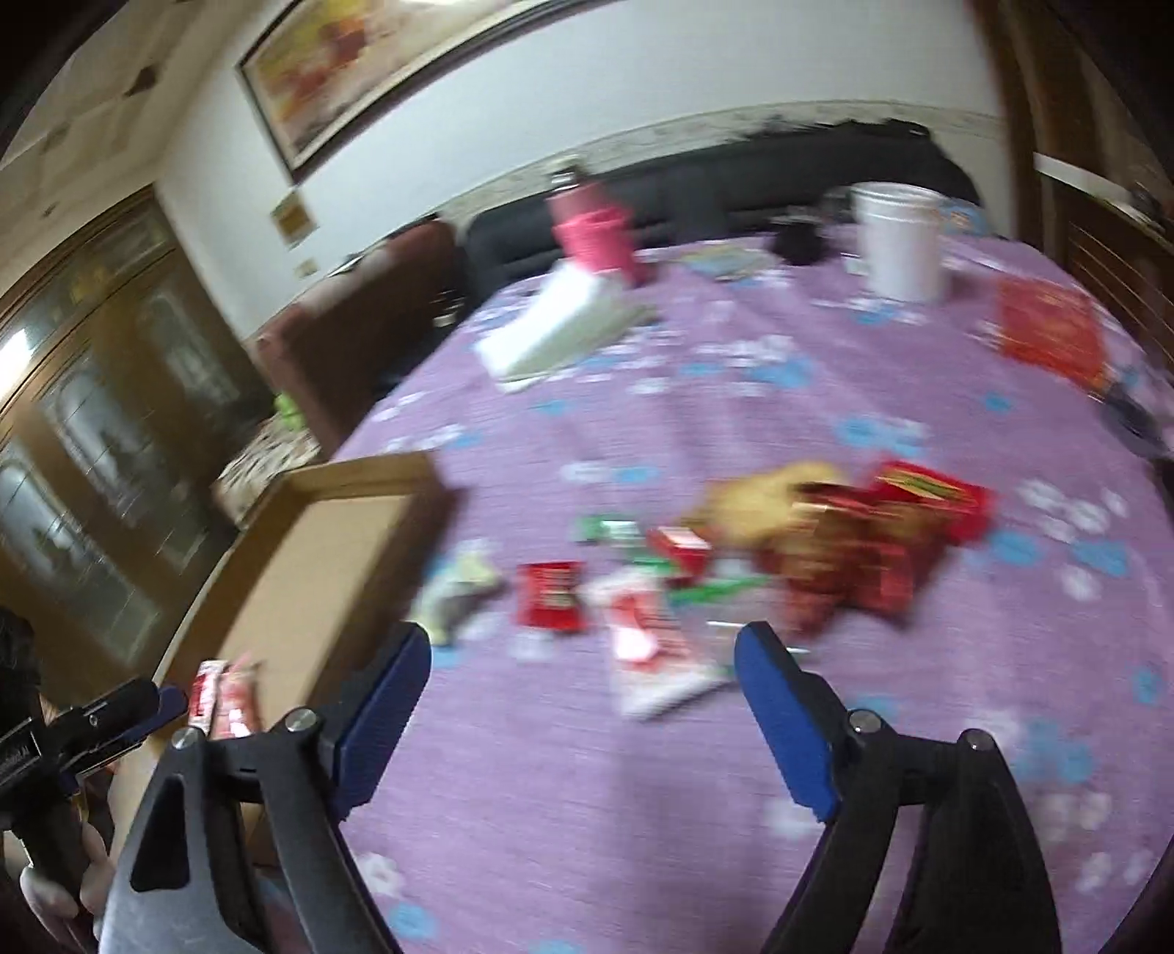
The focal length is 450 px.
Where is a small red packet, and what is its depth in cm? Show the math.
Location: (548, 584)
Edges: (522, 596), (577, 596)
Size in the image = 577 − 522 = 55 px
True size ≈ 2.8 cm
Depth = focal length × true size / size in the image = 450 × 2.8 / 55 = 22.9 cm
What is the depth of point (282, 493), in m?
0.38
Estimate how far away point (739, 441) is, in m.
0.26
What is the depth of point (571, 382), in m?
0.39
